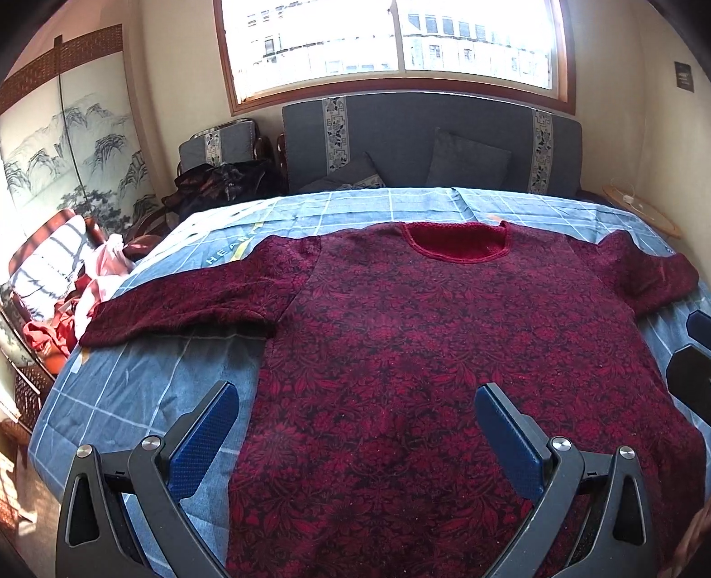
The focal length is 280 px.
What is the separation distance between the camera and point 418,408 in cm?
18.3

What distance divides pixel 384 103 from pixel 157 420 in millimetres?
1374

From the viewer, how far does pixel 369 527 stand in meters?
0.119

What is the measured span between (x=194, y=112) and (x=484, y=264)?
6.208 feet

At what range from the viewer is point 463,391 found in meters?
0.190

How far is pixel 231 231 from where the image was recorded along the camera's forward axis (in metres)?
0.509

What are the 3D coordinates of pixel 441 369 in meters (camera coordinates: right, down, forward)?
(0.069, 0.064, 0.209)

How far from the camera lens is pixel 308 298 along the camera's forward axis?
0.958 ft

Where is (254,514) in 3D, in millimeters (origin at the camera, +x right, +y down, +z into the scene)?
(-67, 146, 128)

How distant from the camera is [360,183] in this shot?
1238mm

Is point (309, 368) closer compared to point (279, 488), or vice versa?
point (279, 488)

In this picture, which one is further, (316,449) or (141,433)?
(141,433)

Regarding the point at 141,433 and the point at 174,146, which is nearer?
the point at 141,433

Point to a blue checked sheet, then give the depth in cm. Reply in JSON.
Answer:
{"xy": [127, 394], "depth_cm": 22.6}

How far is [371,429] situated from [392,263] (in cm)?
21.5

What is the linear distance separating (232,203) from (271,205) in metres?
0.416

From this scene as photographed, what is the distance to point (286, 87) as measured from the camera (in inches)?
50.08

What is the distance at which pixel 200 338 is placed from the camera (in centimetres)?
28.7
